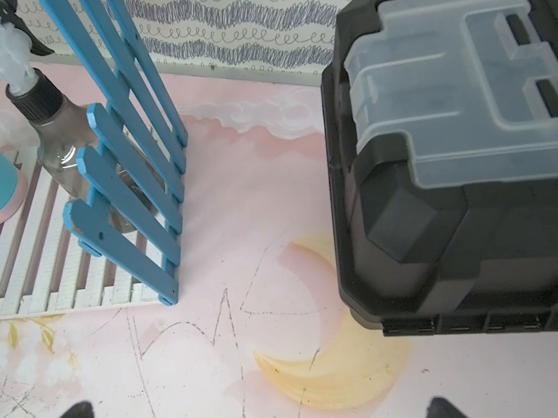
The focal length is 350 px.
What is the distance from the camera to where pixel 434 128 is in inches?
7.10

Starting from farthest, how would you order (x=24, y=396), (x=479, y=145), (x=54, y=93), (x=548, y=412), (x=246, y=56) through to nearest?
(x=246, y=56)
(x=24, y=396)
(x=548, y=412)
(x=54, y=93)
(x=479, y=145)

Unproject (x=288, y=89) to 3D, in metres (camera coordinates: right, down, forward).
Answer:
(0.010, -0.142, 0.458)

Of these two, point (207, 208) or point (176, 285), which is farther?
point (207, 208)

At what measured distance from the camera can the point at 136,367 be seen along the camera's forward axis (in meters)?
0.319

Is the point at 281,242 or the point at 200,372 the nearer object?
the point at 200,372

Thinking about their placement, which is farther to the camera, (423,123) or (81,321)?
(81,321)

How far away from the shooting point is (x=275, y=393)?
0.298 metres

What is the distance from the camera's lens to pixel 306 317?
325mm

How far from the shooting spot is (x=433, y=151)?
0.175m

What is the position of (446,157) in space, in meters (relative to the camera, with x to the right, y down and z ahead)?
(0.078, -0.022, 0.172)

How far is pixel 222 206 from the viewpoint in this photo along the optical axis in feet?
1.279

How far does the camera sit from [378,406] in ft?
0.938

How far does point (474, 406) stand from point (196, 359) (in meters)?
0.234

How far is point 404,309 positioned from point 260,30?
371mm

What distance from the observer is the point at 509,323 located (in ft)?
0.693

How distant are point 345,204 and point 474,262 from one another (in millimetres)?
84

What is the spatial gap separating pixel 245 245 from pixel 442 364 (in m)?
0.203

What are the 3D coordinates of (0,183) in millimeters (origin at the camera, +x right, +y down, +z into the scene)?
(-315, -27, 373)

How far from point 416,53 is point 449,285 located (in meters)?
0.120

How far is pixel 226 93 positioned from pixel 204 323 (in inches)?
11.21

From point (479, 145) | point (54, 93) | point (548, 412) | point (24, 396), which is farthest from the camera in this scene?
point (24, 396)

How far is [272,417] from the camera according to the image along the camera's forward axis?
11.40 inches
